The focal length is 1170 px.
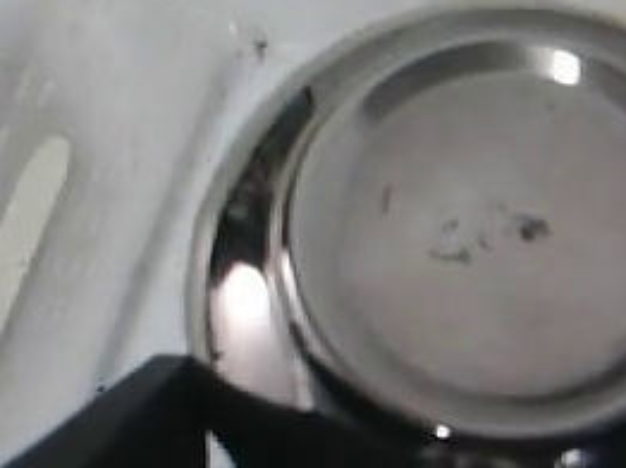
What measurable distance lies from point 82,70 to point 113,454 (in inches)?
4.58

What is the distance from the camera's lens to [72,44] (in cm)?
19.8

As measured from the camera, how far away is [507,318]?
0.105m

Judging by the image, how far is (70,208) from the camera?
0.268m

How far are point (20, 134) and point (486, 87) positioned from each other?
0.103m

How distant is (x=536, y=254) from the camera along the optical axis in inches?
4.19

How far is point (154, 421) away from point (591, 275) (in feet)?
0.134

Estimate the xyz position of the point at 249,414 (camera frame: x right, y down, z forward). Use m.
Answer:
(-0.006, 0.016, 0.111)

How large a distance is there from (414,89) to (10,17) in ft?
0.291

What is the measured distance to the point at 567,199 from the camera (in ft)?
0.352

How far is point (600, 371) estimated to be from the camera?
0.335 ft

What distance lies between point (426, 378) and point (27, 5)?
105 millimetres

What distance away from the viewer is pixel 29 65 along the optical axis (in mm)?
189

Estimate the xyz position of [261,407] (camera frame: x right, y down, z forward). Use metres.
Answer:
(-0.004, 0.016, 0.110)

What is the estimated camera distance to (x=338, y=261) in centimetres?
10.8

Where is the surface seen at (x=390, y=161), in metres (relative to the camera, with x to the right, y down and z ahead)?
(0.007, -0.007, 0.110)

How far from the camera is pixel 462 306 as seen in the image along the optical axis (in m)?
0.105
